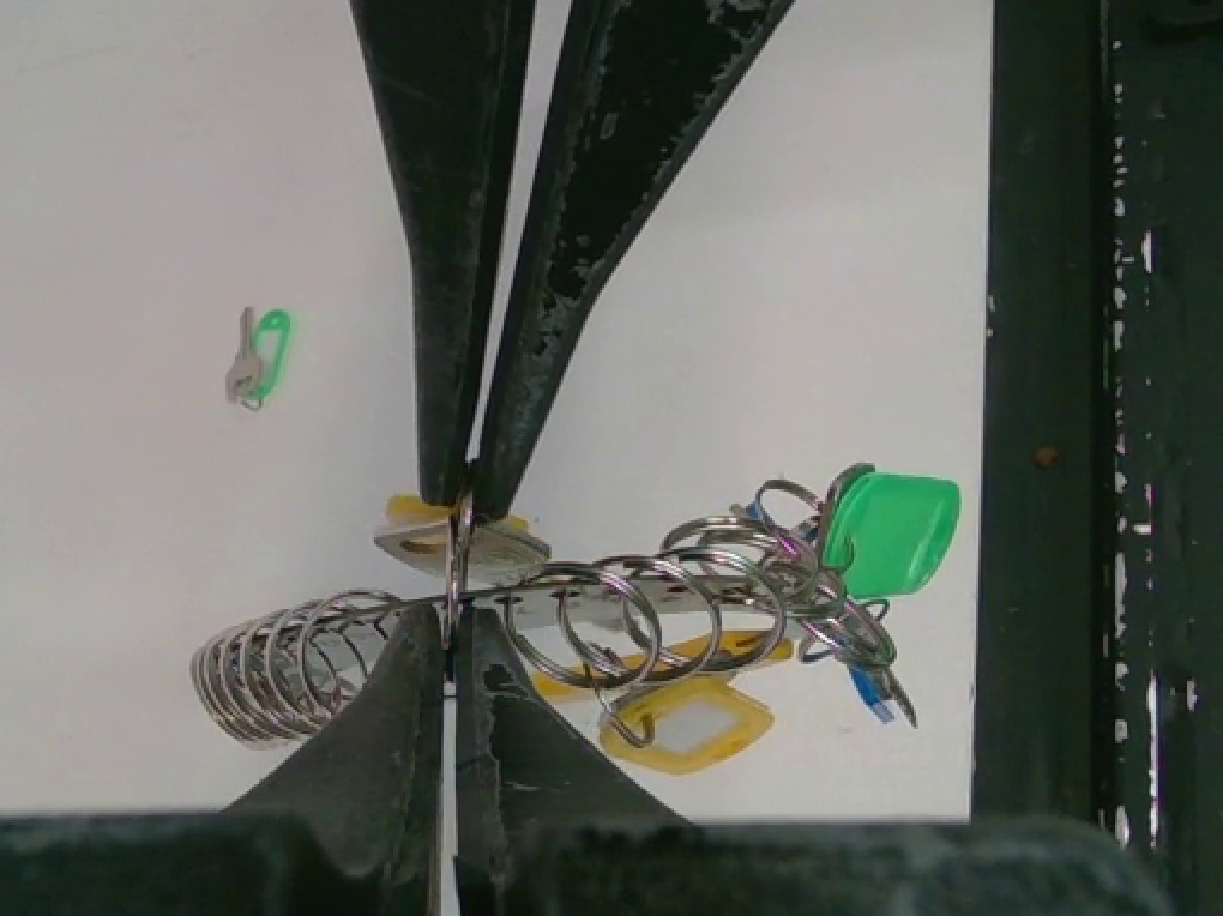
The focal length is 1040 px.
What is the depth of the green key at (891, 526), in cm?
17.8
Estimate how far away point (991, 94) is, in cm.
39.9
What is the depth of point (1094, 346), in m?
0.359
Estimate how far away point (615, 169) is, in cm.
9.8
